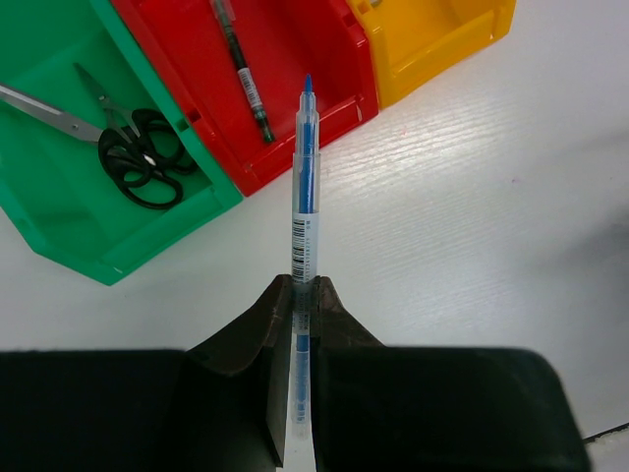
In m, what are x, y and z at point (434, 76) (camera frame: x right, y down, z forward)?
(0.091, -0.127, 0.295)

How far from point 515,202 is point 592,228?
0.080 meters

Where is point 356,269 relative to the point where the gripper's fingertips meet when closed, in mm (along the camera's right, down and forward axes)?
(39, 8, 179)

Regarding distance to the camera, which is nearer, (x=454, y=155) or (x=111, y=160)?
(x=111, y=160)

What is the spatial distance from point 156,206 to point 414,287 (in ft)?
0.734

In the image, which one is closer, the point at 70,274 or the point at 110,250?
the point at 110,250

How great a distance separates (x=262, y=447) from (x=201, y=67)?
0.971 feet

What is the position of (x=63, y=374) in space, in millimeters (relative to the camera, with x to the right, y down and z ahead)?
(-23, 12, 34)

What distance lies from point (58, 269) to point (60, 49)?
166 mm

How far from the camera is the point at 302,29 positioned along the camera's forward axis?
0.964 ft

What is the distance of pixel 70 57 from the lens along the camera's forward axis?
0.284m

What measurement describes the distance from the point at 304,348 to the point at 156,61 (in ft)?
0.630

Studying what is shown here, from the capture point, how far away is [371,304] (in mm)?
333

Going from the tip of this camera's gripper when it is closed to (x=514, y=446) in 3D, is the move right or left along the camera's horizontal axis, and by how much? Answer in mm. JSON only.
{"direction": "right", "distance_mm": 22}

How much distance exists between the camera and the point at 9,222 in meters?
0.299

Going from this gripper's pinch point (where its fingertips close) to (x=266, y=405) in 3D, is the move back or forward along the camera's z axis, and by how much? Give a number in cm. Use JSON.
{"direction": "back", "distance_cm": 7.8}

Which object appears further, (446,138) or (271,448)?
(446,138)

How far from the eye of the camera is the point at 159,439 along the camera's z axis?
33 millimetres

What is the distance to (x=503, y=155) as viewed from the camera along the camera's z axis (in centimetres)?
33.1

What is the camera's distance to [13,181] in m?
0.234

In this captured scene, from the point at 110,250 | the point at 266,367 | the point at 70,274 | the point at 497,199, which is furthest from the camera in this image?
the point at 497,199

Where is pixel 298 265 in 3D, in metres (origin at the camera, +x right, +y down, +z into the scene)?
(-0.007, 0.009, 0.136)

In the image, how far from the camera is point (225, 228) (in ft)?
1.035

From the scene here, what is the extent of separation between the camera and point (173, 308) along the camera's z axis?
0.317 meters

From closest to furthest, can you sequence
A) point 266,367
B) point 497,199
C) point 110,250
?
point 266,367 → point 110,250 → point 497,199

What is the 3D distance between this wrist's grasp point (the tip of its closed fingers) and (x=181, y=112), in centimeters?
14.7
